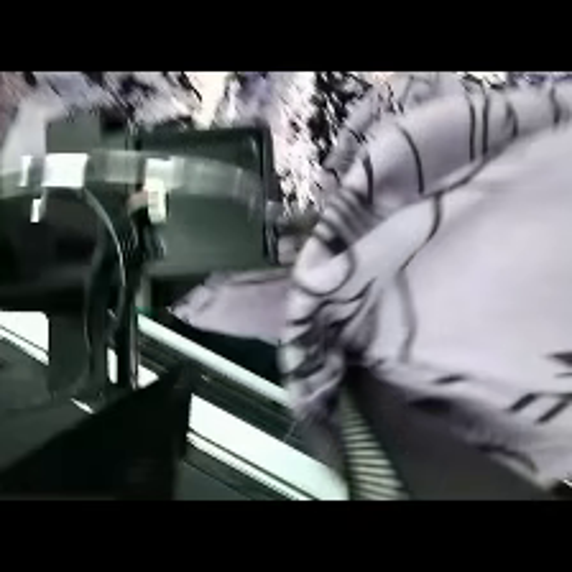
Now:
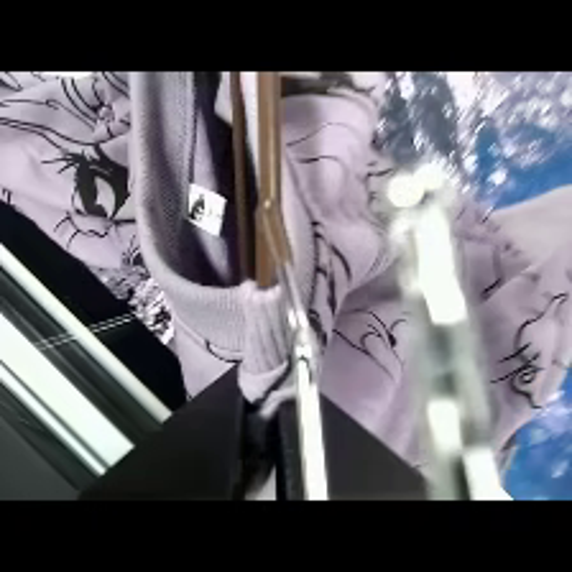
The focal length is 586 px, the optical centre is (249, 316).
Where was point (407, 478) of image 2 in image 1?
on the gripper
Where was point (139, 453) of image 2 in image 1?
on the gripper
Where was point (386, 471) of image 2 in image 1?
on the gripper
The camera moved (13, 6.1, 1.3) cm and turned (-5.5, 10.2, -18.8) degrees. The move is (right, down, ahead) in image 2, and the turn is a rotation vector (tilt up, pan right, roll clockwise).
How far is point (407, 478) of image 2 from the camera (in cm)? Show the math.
In image 1: it moves with the camera, so can't triangulate
Depth ≈ 14.8 cm
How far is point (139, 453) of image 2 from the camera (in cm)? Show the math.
In image 1: it moves with the camera, so can't triangulate
Depth ≈ 16.2 cm
